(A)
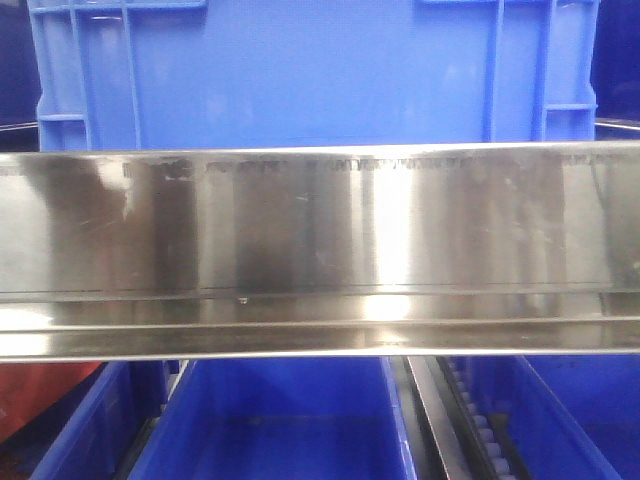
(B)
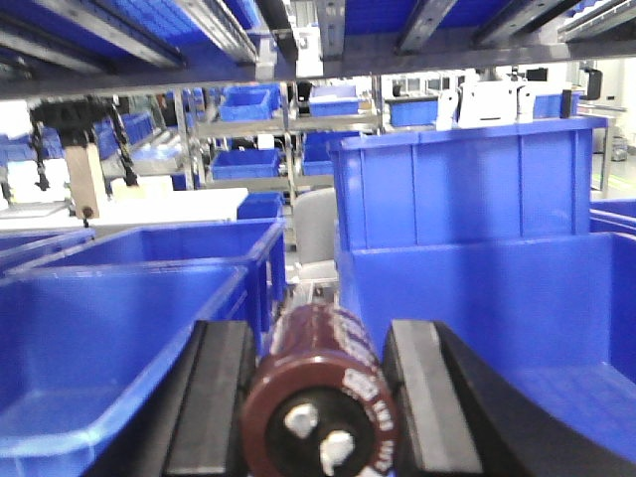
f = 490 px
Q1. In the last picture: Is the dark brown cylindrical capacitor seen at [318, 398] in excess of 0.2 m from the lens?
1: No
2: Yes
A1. 1

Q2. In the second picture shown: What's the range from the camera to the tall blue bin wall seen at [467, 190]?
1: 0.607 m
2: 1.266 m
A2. 1

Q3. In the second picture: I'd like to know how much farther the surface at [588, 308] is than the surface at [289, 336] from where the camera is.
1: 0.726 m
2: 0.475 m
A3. 2

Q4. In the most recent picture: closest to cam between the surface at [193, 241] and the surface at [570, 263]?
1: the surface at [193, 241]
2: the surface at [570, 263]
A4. 2

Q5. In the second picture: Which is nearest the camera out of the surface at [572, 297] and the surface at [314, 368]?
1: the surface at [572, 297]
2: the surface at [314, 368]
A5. 2

